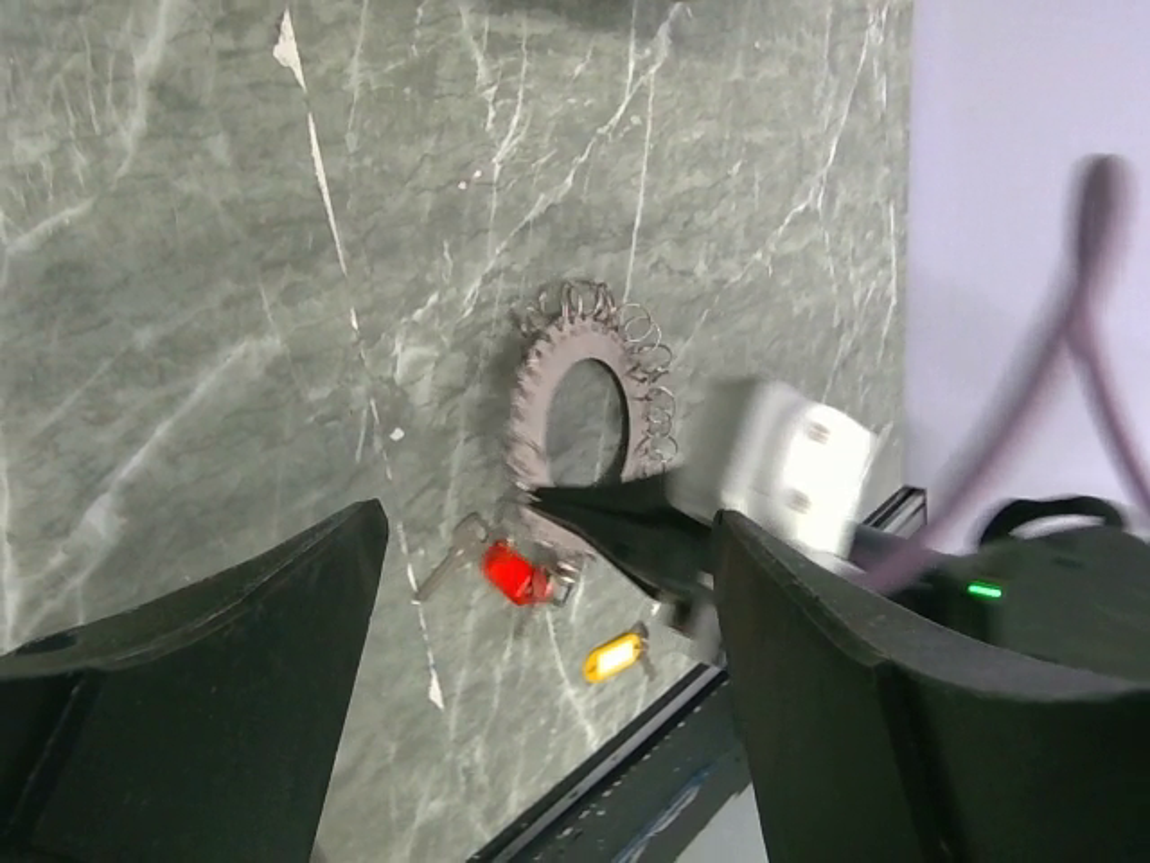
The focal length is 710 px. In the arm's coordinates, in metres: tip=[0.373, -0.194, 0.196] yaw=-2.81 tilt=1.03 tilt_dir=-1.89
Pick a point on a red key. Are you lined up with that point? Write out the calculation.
Red key: at (513, 572)
Where the gripper would land if it went straight down: (237, 435)
Offset right in the picture ≈ 0.135 m
Offset up in the picture ≈ -0.084 m
Picture right, in the arm's axes = (cos(yaw), sin(yaw)) = (cos(-2.81), sin(-2.81)) = (-0.946, -0.326)
Picture up, in the arm's axes = (-sin(yaw), cos(yaw)) = (0.326, -0.946)
Move = offset right * picture right + offset up * picture up = 0.135 * (-0.946, -0.326) + (-0.084) * (0.326, -0.946) = (-0.155, 0.035) m
Goal = tip + move = (0.373, -0.194) + (-0.155, 0.035) = (0.218, -0.159) m
Distance to move = sqrt((-0.155)^2 + 0.035^2) = 0.159 m
Lined up (within 0.02 m)? 0.159 >= 0.02, so no
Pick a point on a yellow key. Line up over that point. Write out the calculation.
Yellow key: at (613, 657)
Where the gripper would land if it went straight down: (237, 435)
Offset right in the picture ≈ 0.228 m
Offset up in the picture ≈ -0.165 m
Picture right, in the arm's axes = (cos(yaw), sin(yaw)) = (cos(-2.81), sin(-2.81)) = (-0.946, -0.326)
Picture up, in the arm's axes = (-sin(yaw), cos(yaw)) = (0.326, -0.946)
Move = offset right * picture right + offset up * picture up = 0.228 * (-0.946, -0.326) + (-0.165) * (0.326, -0.946) = (-0.269, 0.082) m
Goal = tip + move = (0.373, -0.194) + (-0.269, 0.082) = (0.104, -0.112) m
Distance to move = sqrt((-0.269)^2 + 0.082^2) = 0.281 m
Lined up to begin with (within 0.02 m)? 0.281 >= 0.02, so no
